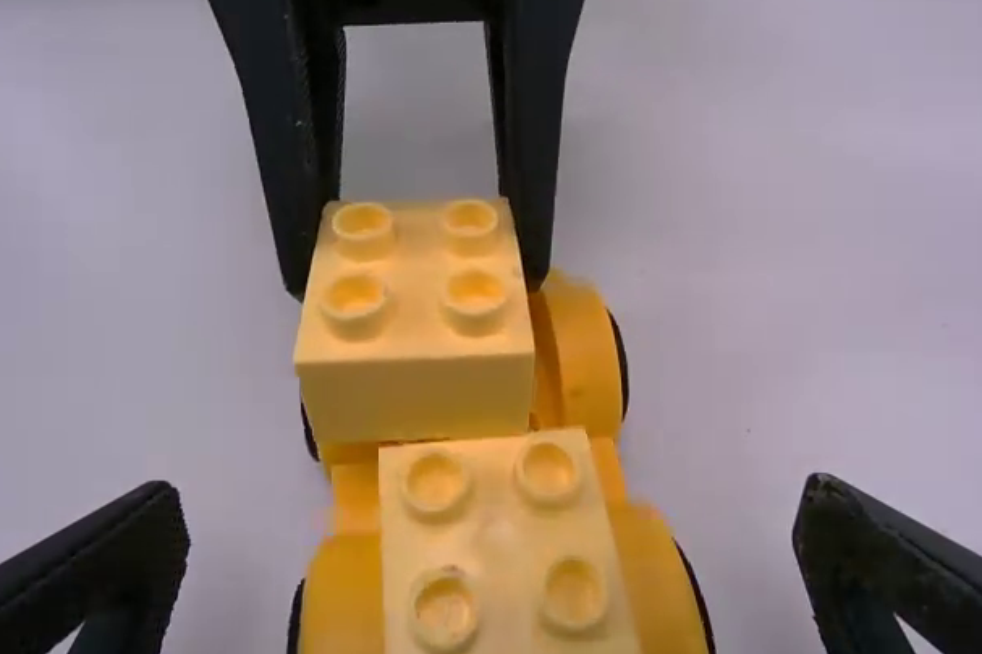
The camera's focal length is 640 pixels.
the block at (414, 350) left/right from fingers: 0.4in to the left
vertical aim offset for the block at (414, 350), gripper frame: 1.1in up
